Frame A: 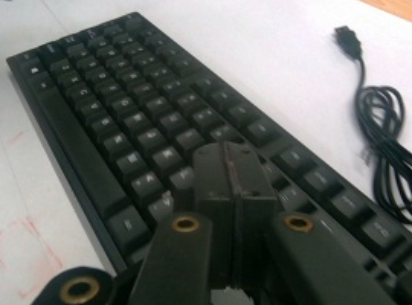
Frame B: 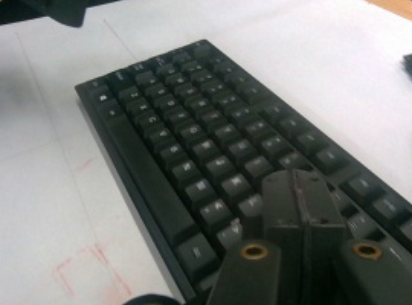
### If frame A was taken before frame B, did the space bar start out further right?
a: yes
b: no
b

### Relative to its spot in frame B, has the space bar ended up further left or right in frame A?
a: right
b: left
b

